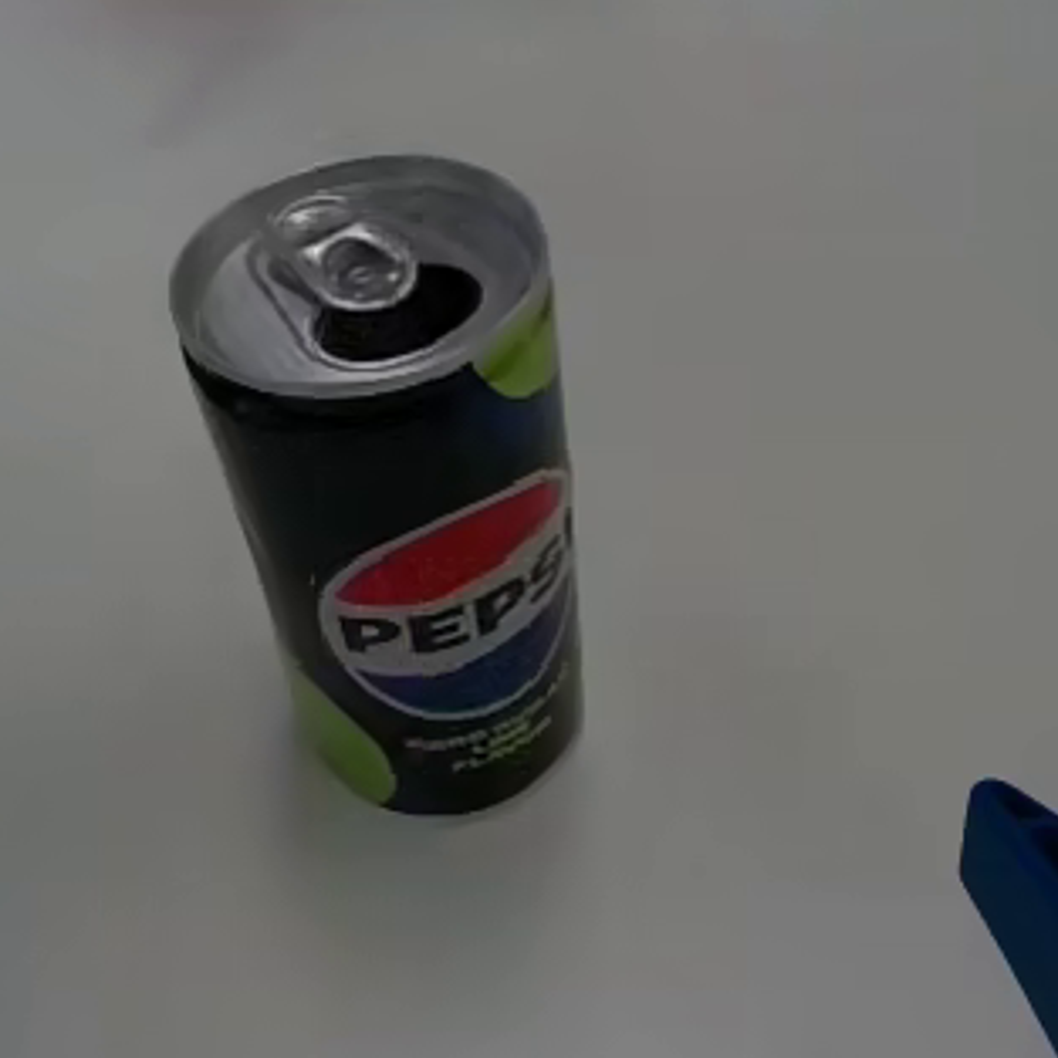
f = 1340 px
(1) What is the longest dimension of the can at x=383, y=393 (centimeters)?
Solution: Somewhere around 11.0 cm.
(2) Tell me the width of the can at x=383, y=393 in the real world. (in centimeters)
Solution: roughly 4.7 cm
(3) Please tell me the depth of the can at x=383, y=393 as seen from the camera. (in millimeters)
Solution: I'd say 163 mm.
